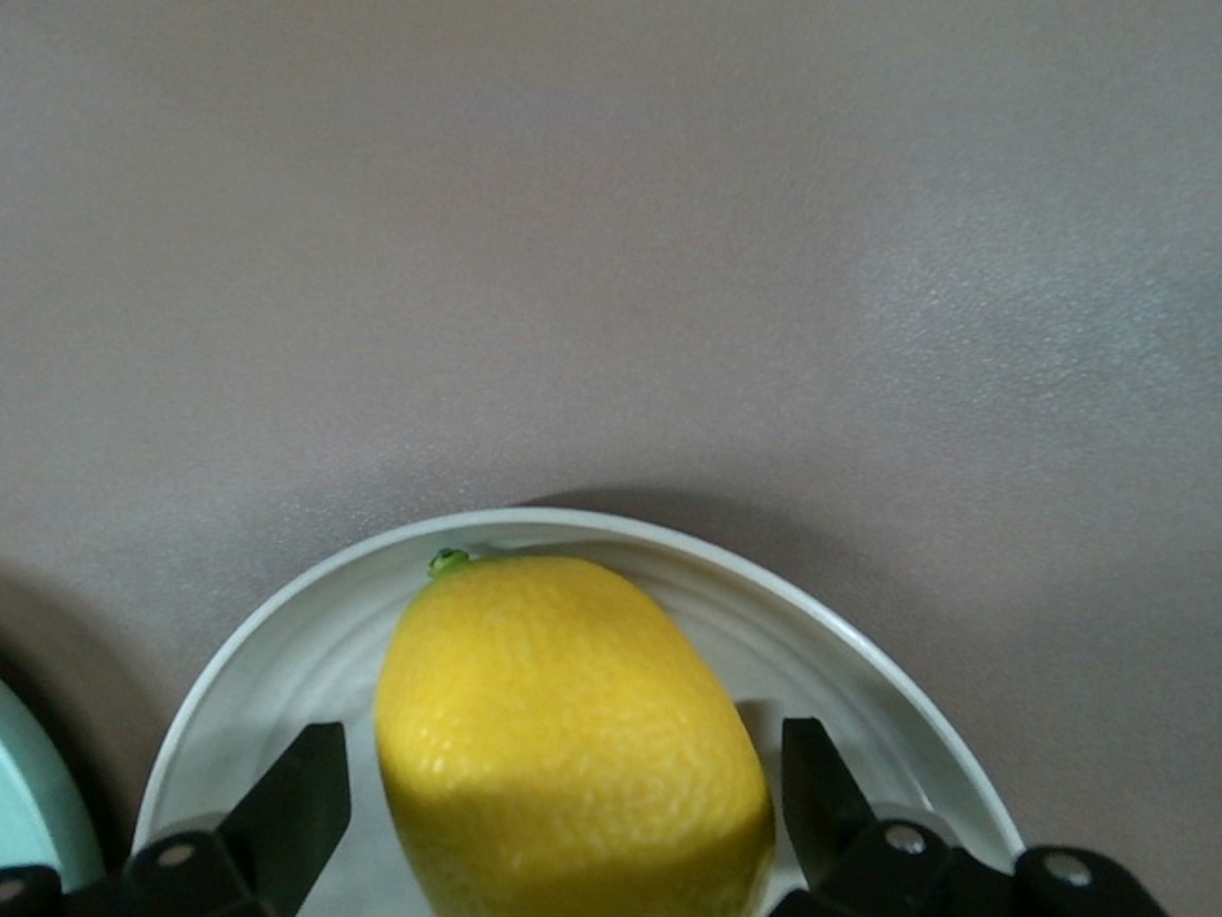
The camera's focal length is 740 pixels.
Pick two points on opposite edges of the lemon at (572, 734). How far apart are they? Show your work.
True span ~ 6.4 cm
Opposite edges: (377, 734), (747, 734)
Span in pixels = 747 - 377 = 370 px
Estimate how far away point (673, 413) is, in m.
0.166
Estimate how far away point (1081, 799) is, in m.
0.149
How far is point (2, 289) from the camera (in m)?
0.205
